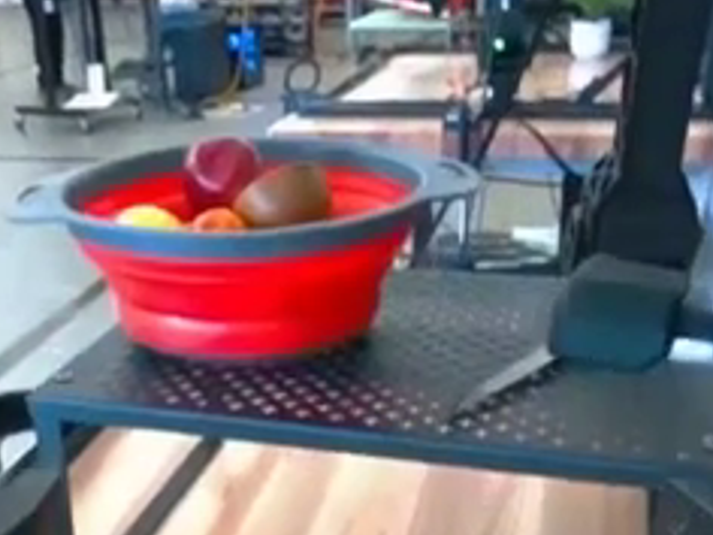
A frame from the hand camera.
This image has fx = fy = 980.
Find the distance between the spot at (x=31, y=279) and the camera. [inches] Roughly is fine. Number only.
137
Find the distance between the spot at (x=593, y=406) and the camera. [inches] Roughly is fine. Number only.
17
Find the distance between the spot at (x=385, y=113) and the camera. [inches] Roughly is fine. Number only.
73
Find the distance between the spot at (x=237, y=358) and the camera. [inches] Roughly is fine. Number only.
19
